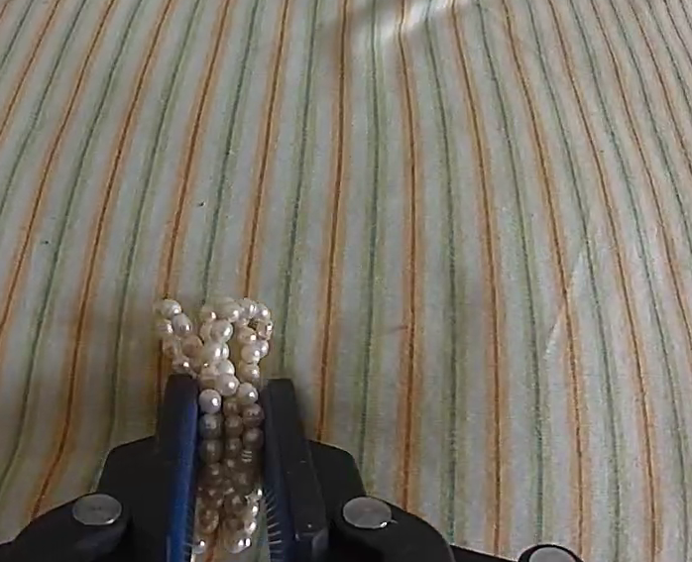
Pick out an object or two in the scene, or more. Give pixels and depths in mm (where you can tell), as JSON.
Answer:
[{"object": "bunched pearl bracelet", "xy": [220, 398]}, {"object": "blanket", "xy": [418, 101], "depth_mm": 163}]

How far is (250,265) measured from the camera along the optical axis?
13.6 centimetres

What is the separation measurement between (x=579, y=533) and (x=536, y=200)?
81 millimetres

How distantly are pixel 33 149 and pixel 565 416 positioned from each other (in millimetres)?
148

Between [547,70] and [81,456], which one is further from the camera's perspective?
[547,70]

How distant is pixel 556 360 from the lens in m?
0.132

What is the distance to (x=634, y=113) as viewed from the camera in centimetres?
17.4

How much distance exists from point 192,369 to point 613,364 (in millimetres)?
95

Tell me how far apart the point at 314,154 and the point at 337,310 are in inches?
1.68

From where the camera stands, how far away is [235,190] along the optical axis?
0.145m

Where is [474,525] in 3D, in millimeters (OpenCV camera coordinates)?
(27, 49, 114)

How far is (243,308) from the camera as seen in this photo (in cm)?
12.9

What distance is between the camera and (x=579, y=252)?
14.6cm

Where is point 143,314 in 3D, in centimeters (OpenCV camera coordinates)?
(-4.4, 0.8, 12.9)

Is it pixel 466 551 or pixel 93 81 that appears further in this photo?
pixel 93 81

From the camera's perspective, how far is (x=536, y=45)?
181 mm

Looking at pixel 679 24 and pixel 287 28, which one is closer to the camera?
pixel 287 28

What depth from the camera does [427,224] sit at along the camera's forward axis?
14.5 cm
